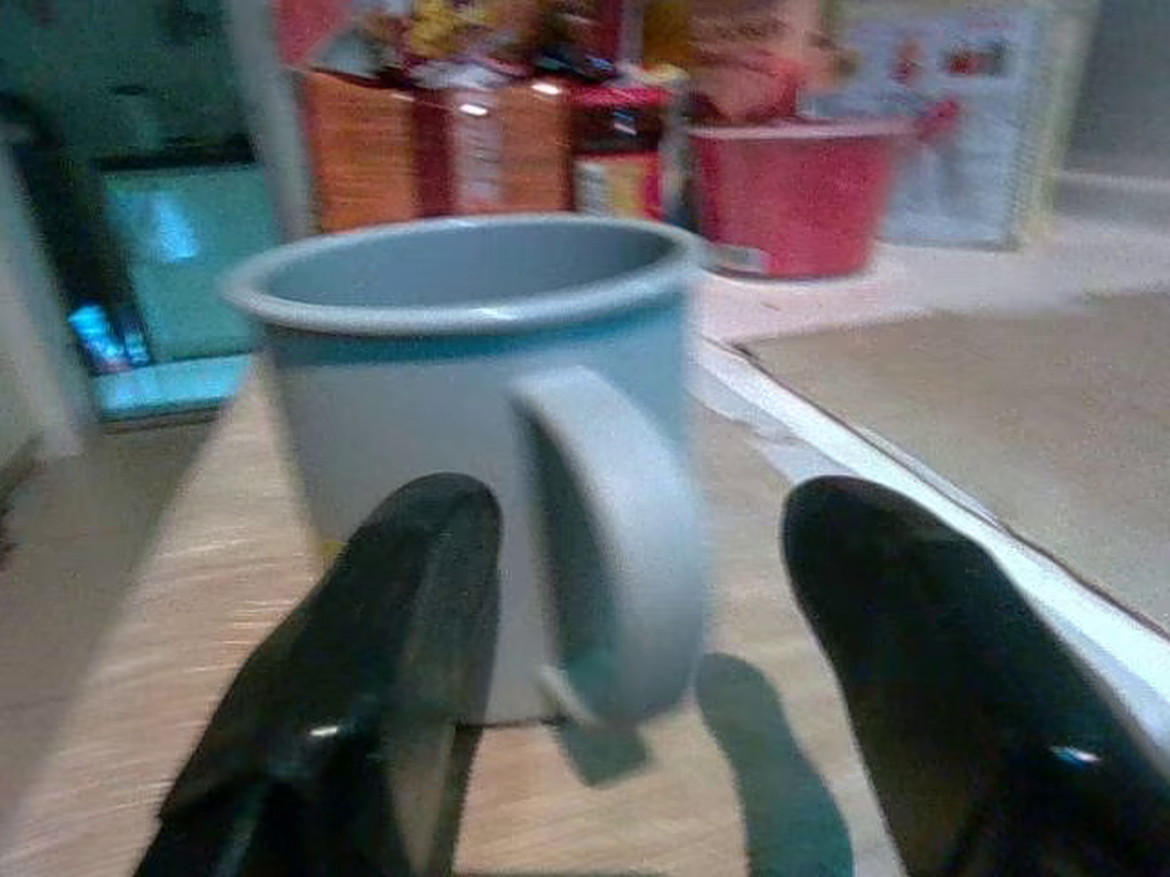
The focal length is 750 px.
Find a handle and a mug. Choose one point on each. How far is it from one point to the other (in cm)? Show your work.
Handle: pixel (618, 497), depth ≈ 9.1 cm
Mug: pixel (505, 351), depth ≈ 10.2 cm
Offset in the image plane ≈ 2.4 cm
Depth offset = 10.2 - 9.1 = 1.1 cm
Distance = sqrt(offset in the image plane^2 + depth offset^2) = sqrt(2.4^2 + 1.1^2) = 2.6 cm
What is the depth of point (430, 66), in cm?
43.5
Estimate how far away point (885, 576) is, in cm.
8.0
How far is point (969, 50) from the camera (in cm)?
42.8
